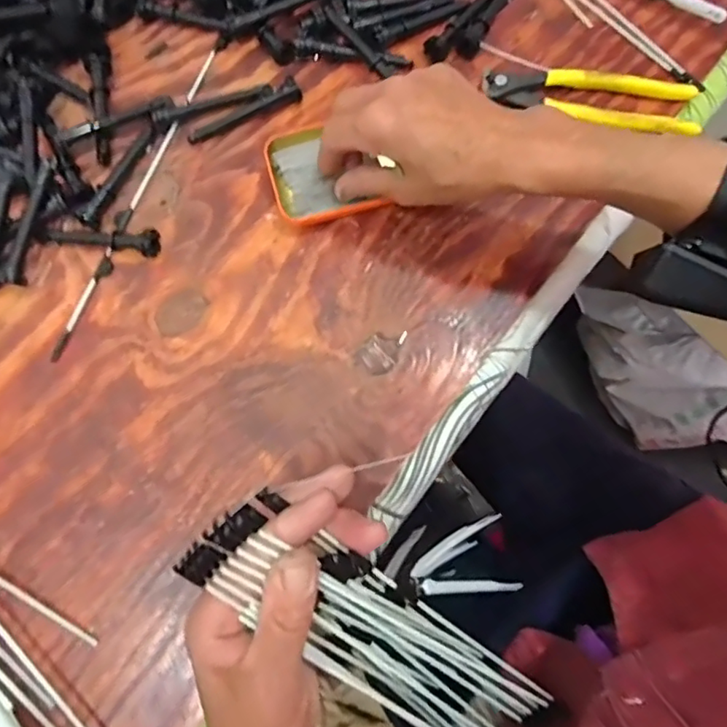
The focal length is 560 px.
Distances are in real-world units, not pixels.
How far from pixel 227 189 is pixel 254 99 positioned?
8.3 centimetres

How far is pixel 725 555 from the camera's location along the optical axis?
0.484 m

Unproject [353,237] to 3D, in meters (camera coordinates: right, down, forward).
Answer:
(-0.008, -0.094, 0.400)

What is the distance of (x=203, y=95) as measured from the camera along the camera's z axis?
0.426 metres

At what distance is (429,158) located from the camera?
1.007 feet

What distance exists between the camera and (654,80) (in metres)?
0.423

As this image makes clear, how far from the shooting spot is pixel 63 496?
35.7cm

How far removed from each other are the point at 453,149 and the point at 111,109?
11.64 inches

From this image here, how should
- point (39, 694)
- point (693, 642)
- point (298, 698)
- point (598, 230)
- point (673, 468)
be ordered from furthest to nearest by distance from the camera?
point (673, 468), point (598, 230), point (693, 642), point (39, 694), point (298, 698)

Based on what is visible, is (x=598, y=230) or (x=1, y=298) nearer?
(x=1, y=298)

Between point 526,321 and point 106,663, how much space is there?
33.5cm

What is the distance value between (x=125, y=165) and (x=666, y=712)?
462 millimetres

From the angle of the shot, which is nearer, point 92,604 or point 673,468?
point 92,604

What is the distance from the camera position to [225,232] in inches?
15.73

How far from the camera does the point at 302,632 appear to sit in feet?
0.901

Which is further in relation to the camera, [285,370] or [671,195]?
[285,370]

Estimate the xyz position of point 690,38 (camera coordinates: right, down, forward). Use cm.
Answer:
(28.0, -28.0, 45.5)

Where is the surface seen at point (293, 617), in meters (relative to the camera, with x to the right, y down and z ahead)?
(-0.033, 0.113, 0.274)

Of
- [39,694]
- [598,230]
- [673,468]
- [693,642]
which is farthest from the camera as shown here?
[673,468]

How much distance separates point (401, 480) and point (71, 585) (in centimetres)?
20.7

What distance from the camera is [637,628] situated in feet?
1.425

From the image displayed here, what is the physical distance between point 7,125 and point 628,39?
50.9 centimetres

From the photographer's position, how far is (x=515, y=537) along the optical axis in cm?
55.1
